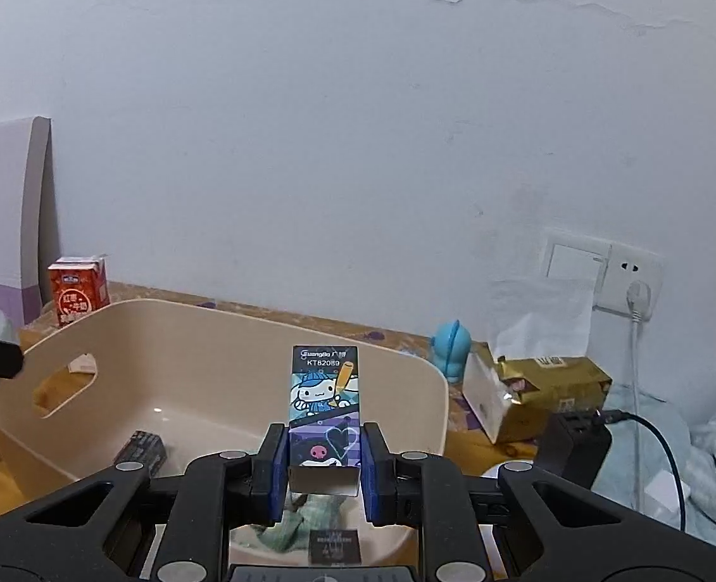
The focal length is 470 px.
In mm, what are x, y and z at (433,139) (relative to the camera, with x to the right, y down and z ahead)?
(92, -181, 542)

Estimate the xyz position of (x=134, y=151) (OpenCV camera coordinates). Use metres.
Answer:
(-0.328, -0.213, 0.628)

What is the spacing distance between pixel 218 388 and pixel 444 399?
0.670 feet

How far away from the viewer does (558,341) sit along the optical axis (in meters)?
0.463

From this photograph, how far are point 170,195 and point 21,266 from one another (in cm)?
29.5

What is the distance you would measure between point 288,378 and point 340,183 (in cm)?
29.7

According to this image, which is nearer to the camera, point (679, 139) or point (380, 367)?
point (380, 367)

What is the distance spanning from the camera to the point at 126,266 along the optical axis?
70.1cm

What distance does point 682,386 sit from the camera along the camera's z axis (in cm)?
56.1

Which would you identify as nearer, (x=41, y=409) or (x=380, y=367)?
(x=380, y=367)

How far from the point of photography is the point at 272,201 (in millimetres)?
612

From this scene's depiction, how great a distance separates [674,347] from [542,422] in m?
0.296

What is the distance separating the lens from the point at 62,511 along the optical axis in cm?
6.7

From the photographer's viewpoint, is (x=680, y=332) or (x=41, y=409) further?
(x=680, y=332)

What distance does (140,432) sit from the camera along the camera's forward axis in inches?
13.96

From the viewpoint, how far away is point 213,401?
1.316ft

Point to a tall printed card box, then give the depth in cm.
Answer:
(323, 410), 13.1 cm

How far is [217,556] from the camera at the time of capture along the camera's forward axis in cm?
5.7
